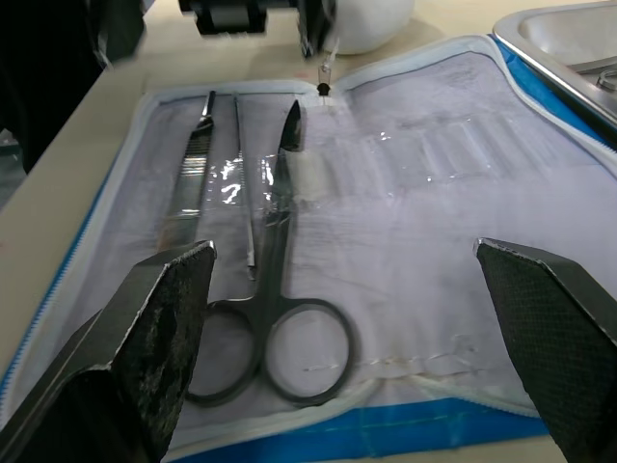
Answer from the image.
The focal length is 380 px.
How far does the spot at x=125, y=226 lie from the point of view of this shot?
Around 11.6 cm.
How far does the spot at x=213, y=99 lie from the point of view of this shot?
Around 17.0 cm.
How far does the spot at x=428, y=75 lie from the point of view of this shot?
Around 16.9 cm.
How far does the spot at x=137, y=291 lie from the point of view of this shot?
Around 6.6 cm.
